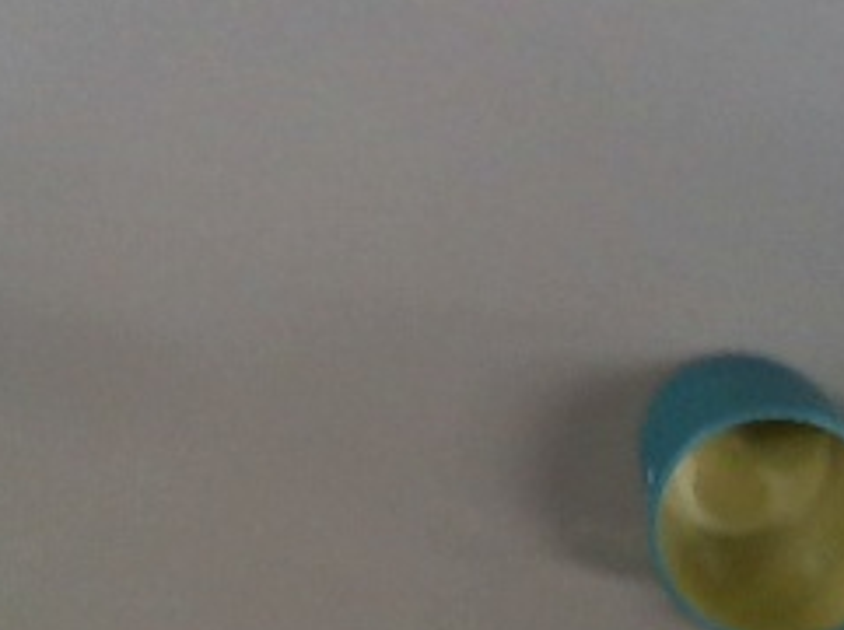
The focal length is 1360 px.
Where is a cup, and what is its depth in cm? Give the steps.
Position in the image: (775, 505)
Edges: (698, 621), (832, 404)
Apparent span = sqrt((832 - 698)^2 + (621 - 404)^2) = 255 px
Actual span: about 9.1 cm
Depth = focal length * actual span / apparent span = 1360 * 9.1 / 255 = 48.5 cm
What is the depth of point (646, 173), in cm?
53.0
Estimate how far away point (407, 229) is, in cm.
54.8
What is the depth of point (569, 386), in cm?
54.6
